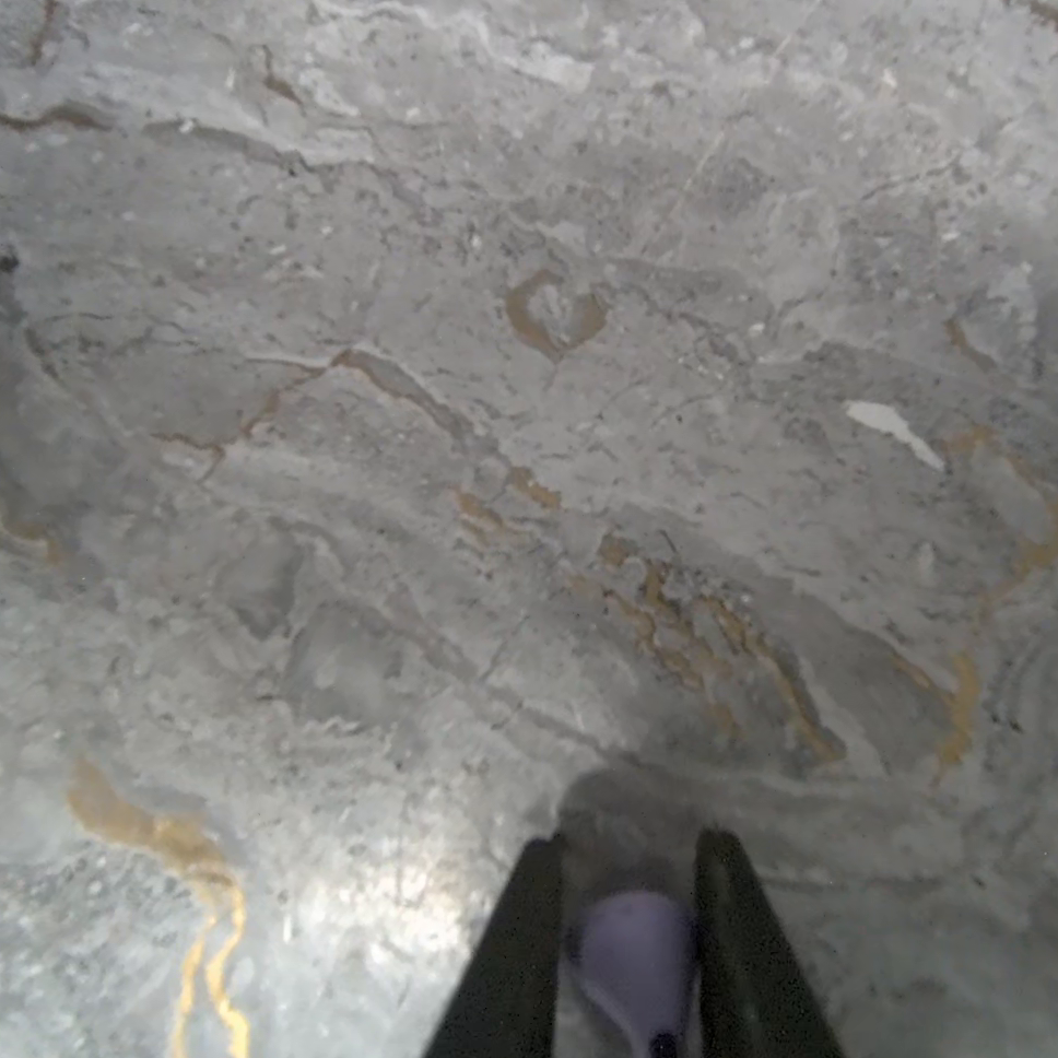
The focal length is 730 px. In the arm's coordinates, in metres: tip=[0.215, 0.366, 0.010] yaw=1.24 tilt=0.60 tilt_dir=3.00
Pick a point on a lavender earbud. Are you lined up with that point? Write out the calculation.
Lavender earbud: pixel (633, 955)
Spot straight below the gripper: (623, 865)
Gap right in the image ≈ 0.002 m
Gap up in the image ≈ -0.009 m
Image right, in the arm's axes = (cos(yaw), sin(yaw)) = (cos(1.24), sin(1.24)) = (0.325, 0.946)
Image up, in the arm's axes = (-sin(yaw), cos(yaw)) = (-0.946, 0.325)
Move = gap right · image right + gap up · image up = 0.002 · (0.325, 0.946) + (-0.009) · (-0.946, 0.325) = (0.009, -0.001) m
Target = tip + move = (0.215, 0.366) + (0.009, -0.001) = (0.224, 0.365) m
Distance to move = √(0.009² + (-0.001)²) = 0.009 m
Lined up (within 0.02 m)? 0.009 < 0.02, so yes
